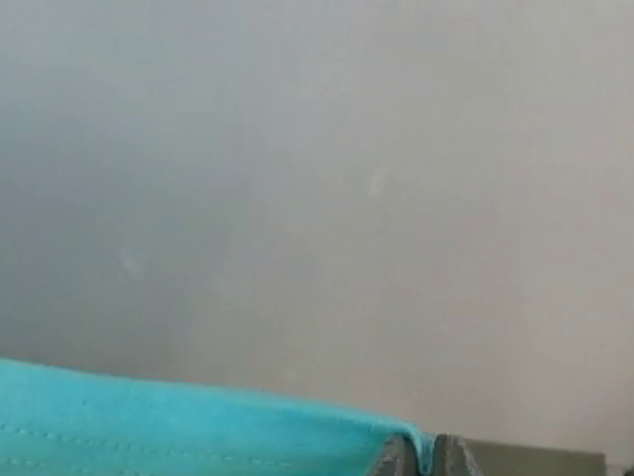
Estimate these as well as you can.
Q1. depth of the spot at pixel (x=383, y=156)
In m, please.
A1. 0.428 m

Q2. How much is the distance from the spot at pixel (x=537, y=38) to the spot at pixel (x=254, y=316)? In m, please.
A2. 0.261 m

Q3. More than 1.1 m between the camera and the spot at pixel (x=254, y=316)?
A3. Nope

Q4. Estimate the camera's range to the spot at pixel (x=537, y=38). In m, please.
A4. 0.368 m

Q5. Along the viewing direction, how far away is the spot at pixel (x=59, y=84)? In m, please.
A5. 0.411 m

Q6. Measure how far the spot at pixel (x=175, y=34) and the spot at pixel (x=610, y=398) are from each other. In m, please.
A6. 0.406 m

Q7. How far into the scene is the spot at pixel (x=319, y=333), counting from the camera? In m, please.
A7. 0.548 m

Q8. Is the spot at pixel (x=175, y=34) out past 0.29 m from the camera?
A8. Yep

